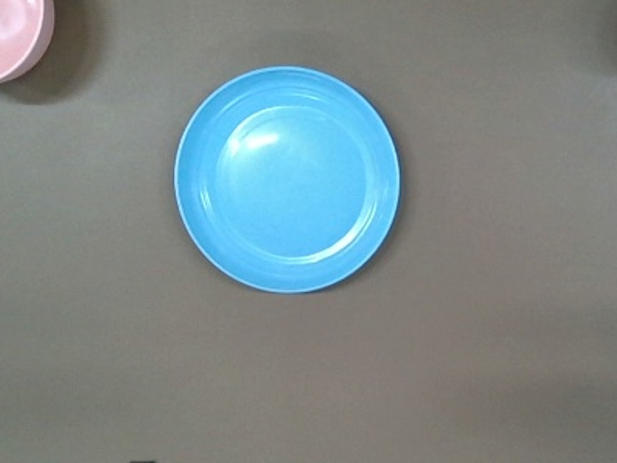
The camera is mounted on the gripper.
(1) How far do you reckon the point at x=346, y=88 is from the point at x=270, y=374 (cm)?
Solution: 27.5 centimetres.
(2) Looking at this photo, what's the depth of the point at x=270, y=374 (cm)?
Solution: 57.6 centimetres.
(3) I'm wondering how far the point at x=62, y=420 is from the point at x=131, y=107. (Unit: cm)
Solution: 31.1 centimetres.
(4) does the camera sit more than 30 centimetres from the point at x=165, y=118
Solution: Yes.
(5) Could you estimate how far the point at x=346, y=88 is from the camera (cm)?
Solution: 52.7 centimetres.
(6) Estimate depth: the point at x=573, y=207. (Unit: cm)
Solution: 52.8 centimetres.
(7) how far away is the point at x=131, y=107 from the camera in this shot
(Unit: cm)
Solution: 57.2 centimetres.
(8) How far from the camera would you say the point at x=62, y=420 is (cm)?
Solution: 60.6 centimetres.
